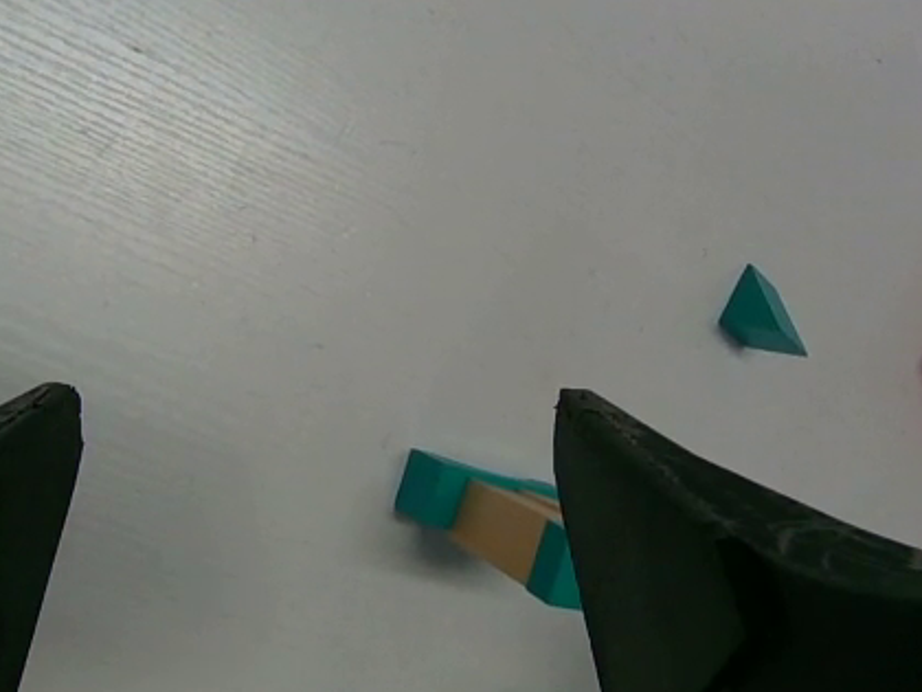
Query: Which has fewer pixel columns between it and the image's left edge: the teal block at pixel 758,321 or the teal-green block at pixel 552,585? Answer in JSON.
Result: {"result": "the teal-green block"}
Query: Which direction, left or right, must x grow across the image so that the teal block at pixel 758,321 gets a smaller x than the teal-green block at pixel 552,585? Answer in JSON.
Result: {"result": "left"}
